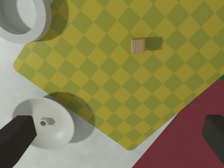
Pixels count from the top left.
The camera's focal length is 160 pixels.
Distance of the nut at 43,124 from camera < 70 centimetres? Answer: yes
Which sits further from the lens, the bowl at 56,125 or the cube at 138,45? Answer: the bowl
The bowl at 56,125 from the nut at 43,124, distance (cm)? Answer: 2.9 centimetres
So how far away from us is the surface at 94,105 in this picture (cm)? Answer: 35.3 centimetres
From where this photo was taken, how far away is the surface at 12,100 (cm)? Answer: 36.2 centimetres
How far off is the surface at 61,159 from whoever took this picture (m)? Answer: 0.420 metres
